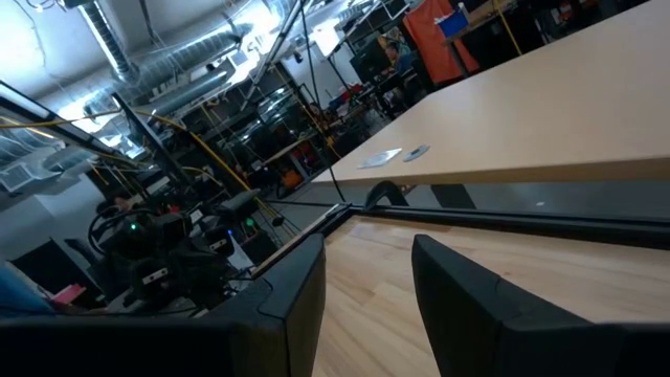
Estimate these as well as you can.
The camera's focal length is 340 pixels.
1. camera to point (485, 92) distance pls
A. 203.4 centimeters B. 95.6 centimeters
B.
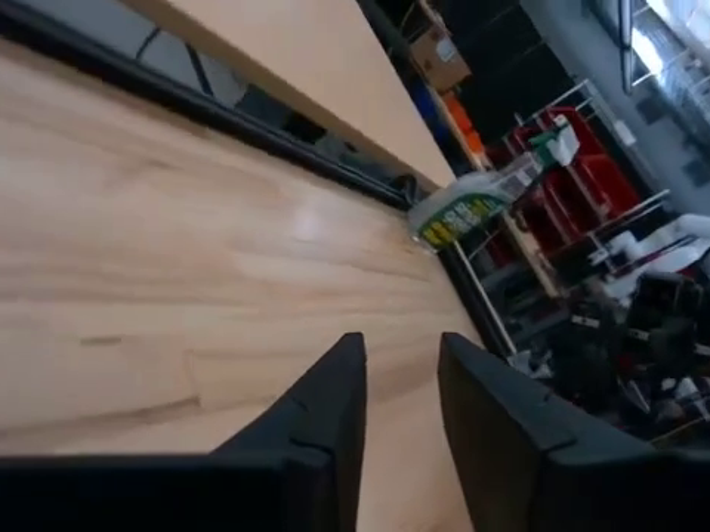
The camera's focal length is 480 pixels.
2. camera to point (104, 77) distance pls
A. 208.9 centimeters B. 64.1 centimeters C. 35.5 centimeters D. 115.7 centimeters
C.
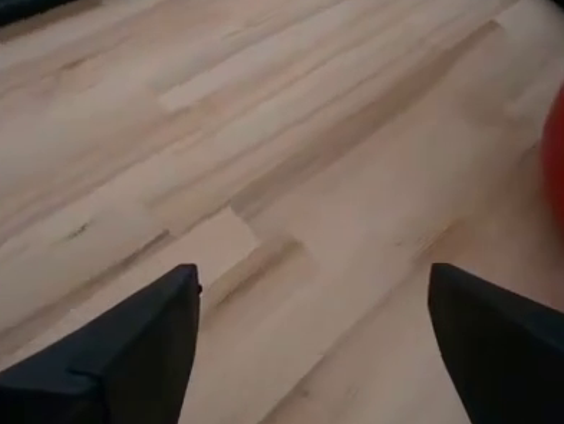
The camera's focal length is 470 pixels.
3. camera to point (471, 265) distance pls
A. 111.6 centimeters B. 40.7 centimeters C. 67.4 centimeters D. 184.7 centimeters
B.
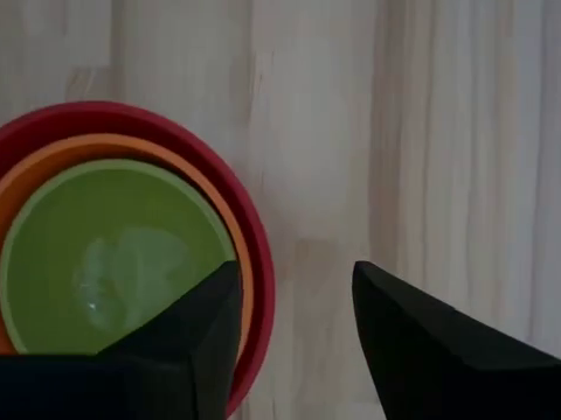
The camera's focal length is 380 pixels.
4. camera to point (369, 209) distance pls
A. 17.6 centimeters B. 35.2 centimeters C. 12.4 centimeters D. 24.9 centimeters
B.
